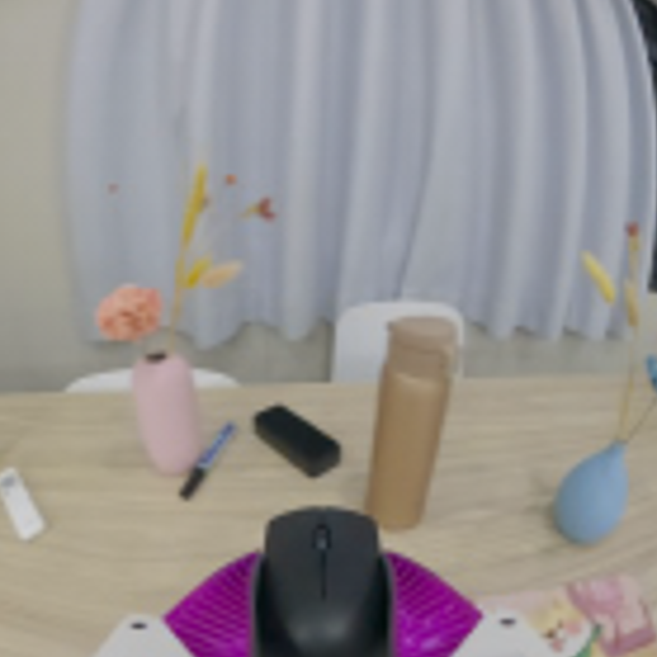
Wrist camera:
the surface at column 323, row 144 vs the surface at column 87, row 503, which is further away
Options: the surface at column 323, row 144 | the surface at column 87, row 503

the surface at column 323, row 144

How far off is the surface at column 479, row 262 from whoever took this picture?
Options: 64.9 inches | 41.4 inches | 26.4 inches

41.4 inches

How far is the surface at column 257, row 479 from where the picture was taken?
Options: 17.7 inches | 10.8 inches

17.7 inches

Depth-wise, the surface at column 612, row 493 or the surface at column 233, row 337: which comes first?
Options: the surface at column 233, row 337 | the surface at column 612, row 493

the surface at column 612, row 493

